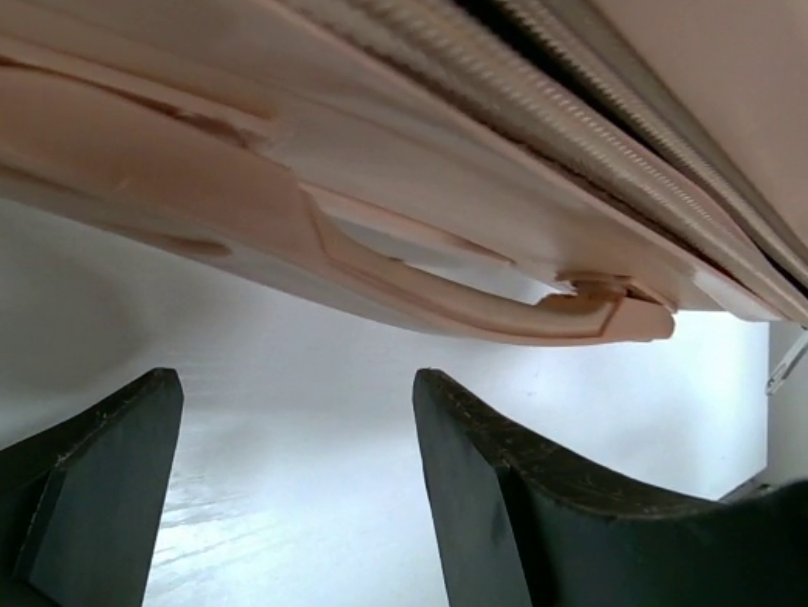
When the luggage at [590, 135] is spotted before the zipper track at [443, 45] during a straight side-to-side glance across the photo, toward which side, right or left, is the glance moving? Answer: left
To slide the luggage at [590, 135] away from the centre of the photo, which side of it should you push on, left or right? Answer: left
